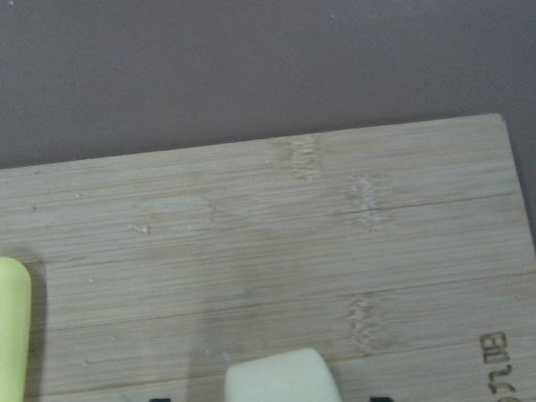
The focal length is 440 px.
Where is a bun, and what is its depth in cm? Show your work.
Location: (282, 379)
Edges: (225, 375), (332, 375)
Span in pixels = 332 − 225 = 107 px
Physical span ≈ 3.8 cm
Distance from the camera = focal length × physical span / span in pixels = 440 × 3.8 / 107 = 15.6 cm
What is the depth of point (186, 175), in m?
0.175
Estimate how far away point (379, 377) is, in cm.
16.3
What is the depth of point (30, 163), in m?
0.191
